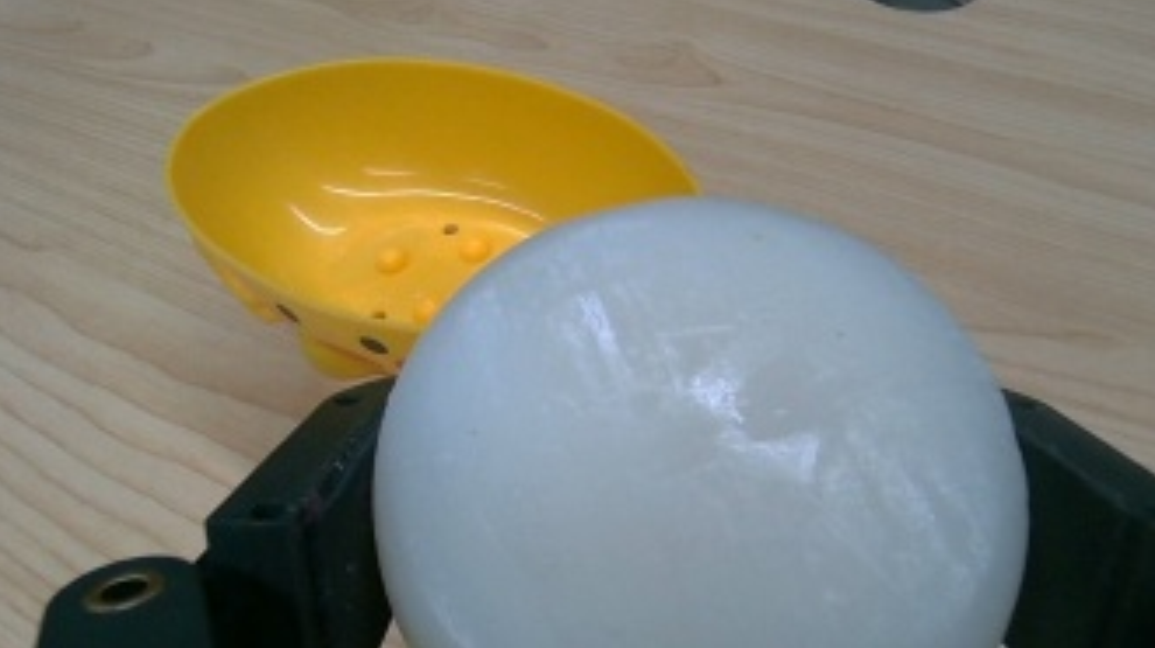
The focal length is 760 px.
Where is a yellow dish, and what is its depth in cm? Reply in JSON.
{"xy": [369, 173], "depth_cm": 19.6}
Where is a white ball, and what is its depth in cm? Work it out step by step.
Location: (701, 478)
Opposite edges: (376, 509), (1023, 509)
Size in pixels = 1023 − 376 = 647 px
Real size ≈ 6.5 cm
Distance from the camera = focal length × real size ÷ size in pixels = 760 × 6.5 ÷ 647 = 7.6 cm
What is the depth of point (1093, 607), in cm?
7.3
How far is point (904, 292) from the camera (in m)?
0.081
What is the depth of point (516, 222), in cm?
19.6
